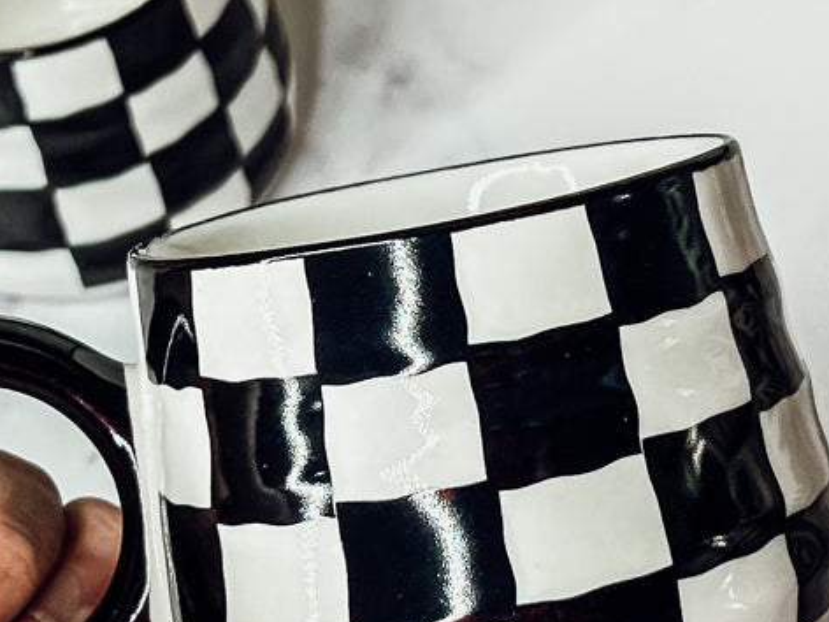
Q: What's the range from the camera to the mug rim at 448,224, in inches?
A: 12.6 inches.
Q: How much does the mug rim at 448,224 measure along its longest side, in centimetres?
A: 7.6 centimetres.
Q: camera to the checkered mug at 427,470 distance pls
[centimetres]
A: 32.4 centimetres.
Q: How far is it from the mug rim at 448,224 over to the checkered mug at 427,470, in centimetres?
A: 3.0 centimetres.
